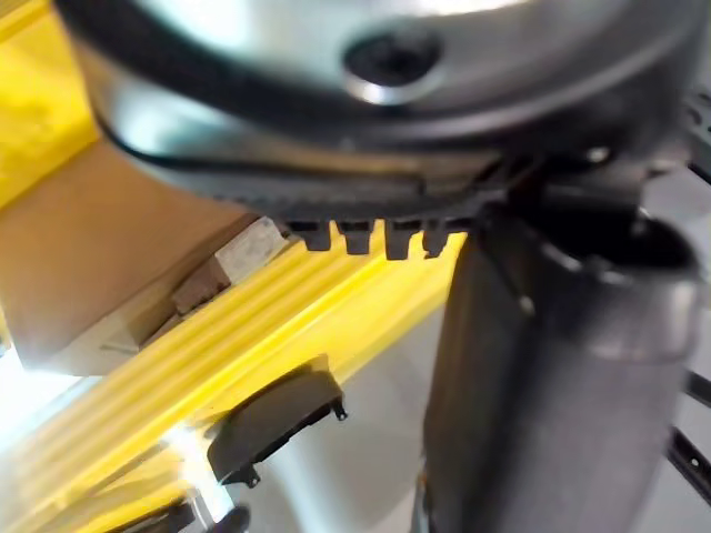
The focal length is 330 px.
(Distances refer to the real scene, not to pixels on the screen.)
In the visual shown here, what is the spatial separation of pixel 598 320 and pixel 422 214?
0.117 ft

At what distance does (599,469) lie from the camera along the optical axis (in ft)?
0.160

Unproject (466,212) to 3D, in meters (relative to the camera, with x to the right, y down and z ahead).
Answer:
(0.018, -0.014, 0.062)

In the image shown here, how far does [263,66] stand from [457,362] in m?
0.055

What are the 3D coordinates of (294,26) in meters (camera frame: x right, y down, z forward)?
(-0.009, -0.030, 0.039)

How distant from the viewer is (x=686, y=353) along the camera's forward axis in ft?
0.137

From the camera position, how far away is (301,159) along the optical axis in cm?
4.9

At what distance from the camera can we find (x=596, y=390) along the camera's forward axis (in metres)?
0.044

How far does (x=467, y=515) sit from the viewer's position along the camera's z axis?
6.2 cm

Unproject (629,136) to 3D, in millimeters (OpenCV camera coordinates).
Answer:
(35, -20, 44)

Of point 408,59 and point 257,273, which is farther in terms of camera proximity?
point 257,273

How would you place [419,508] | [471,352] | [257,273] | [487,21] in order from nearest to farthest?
[487,21] → [471,352] → [419,508] → [257,273]

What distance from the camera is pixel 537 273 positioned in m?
0.046

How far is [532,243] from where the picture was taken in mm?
47

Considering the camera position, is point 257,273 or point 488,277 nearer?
point 488,277

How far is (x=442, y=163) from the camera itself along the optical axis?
0.159ft

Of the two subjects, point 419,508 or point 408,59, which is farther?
point 419,508

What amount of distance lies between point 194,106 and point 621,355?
0.064m

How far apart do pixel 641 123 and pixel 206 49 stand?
0.186ft

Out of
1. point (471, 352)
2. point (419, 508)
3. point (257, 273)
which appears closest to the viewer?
point (471, 352)

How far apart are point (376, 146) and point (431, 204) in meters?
0.018

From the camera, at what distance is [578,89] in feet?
0.132
